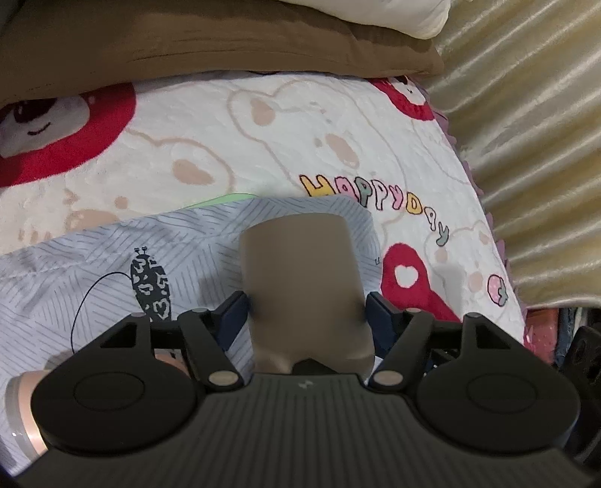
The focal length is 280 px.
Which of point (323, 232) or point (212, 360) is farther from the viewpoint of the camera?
point (323, 232)

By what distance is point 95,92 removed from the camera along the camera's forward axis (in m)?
0.20

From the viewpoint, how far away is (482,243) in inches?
17.08

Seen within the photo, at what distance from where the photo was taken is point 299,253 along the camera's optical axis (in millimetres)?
136

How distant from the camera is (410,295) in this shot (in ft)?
1.02

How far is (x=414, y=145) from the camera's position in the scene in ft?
1.33

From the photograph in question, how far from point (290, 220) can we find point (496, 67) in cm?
86.4

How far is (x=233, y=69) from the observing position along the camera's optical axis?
260 millimetres

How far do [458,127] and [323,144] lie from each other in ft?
2.21

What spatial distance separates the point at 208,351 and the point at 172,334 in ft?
0.07

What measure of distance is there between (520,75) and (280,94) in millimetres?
738

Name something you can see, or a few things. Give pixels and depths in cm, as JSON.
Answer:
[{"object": "cup", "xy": [301, 270], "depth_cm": 13.3}, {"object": "bed", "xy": [262, 124], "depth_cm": 27.5}]

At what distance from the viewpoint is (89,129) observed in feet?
0.61

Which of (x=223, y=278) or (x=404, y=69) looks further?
(x=404, y=69)

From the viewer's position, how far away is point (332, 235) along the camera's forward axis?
144mm

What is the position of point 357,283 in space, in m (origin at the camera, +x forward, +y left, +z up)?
(0.142, -0.027, -0.026)

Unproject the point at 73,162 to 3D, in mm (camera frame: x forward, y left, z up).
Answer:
(171, 195, 60)

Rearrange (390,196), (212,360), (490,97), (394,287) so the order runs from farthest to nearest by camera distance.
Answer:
(490,97) → (390,196) → (394,287) → (212,360)
